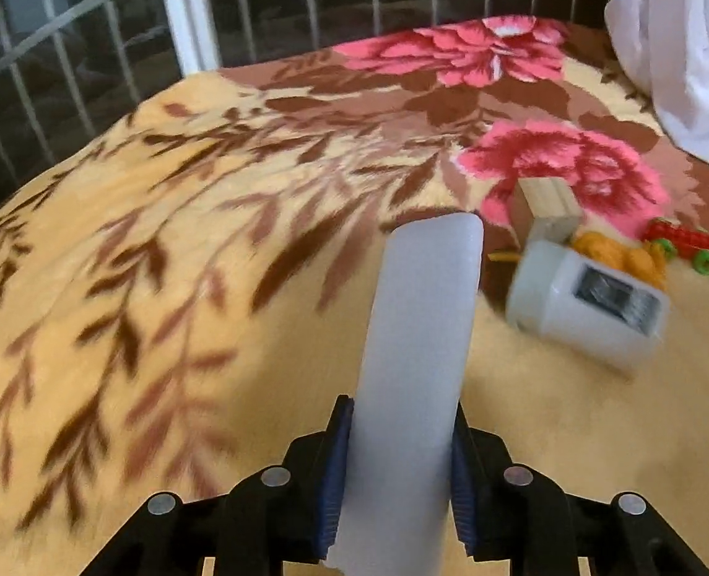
[INFO] the spot at (238, 390) z-depth (centimeters): 18.6
[INFO] white foam strip in frame: 1
